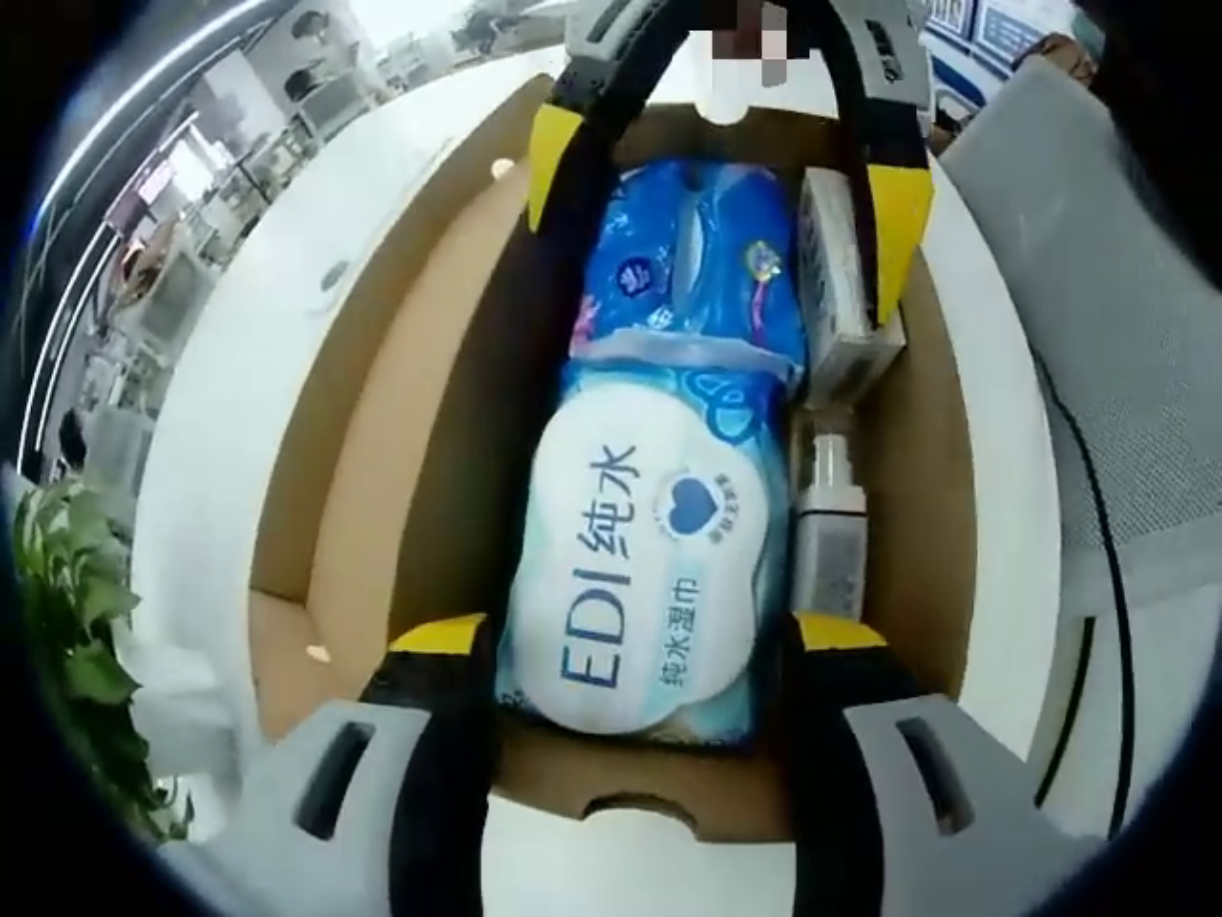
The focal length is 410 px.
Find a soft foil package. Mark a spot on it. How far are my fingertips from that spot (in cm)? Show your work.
Where the fingertips would meet: at (619, 599), depth ≈ 12.4 cm
Soft foil package: at (652, 572), depth ≈ 11.1 cm
Forward = object depth − fingertip depth = 11.1 − 12.4 = -1.3 cm
Right of the fingertips ≈ 0.9 cm
Down from the fingertips ≈ -1.4 cm
Total distance = √(forward² + right² + down²) = √((-1.3)² + 0.9² + (-1.4)²) = 2.1 cm
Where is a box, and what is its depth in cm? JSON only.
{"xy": [850, 354], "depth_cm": 13.3}
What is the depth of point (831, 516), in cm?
13.9
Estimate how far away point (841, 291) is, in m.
0.13
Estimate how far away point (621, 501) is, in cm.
11.8
